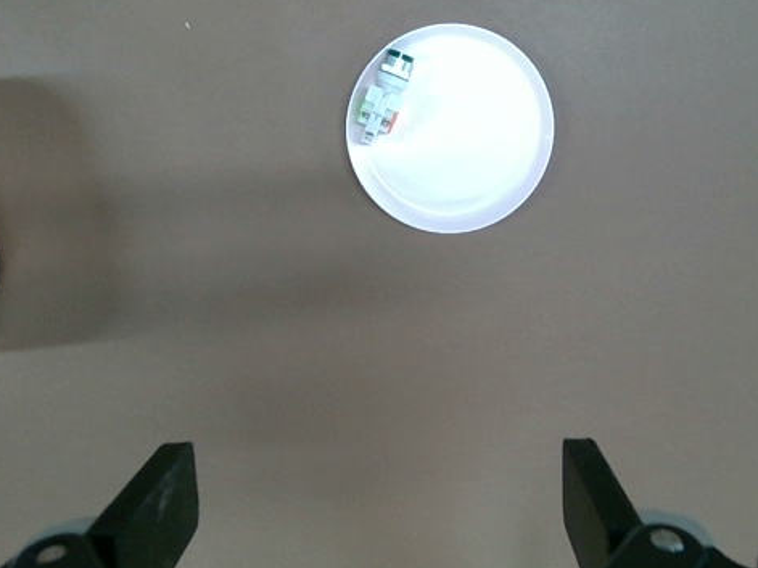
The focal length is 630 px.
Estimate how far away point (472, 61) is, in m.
0.554
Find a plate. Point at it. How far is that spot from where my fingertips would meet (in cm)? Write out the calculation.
Where the fingertips would meet: at (379, 452), depth ≈ 16.4 cm
Plate: at (461, 160), depth ≈ 57.3 cm
Forward = object depth - fingertip depth = 57.3 - 16.4 = 40.9 cm
Right of the fingertips ≈ 4.8 cm
Down from the fingertips ≈ -12.0 cm
Straight-line distance = √(forward² + right² + down²) = √(40.9² + 4.8² + (-12.0)²) = 42.9 cm
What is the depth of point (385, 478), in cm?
63.5
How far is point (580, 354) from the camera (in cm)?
60.8
